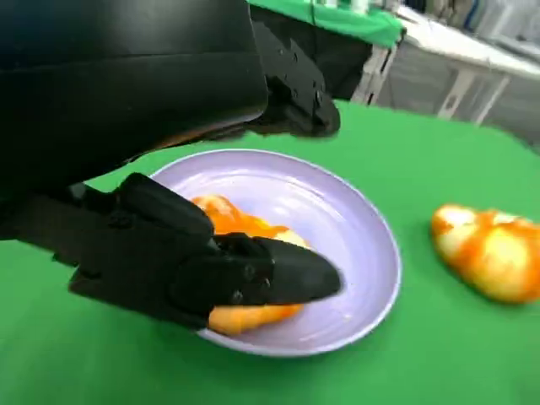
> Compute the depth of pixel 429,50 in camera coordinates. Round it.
About 102 cm from the camera.
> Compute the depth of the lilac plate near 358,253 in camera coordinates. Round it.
About 26 cm from the camera.
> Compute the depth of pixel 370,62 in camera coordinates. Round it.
About 96 cm from the camera.
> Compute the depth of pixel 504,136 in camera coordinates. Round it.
About 60 cm from the camera.
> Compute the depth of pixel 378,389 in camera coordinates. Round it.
About 19 cm from the camera.
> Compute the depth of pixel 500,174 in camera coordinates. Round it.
About 46 cm from the camera.
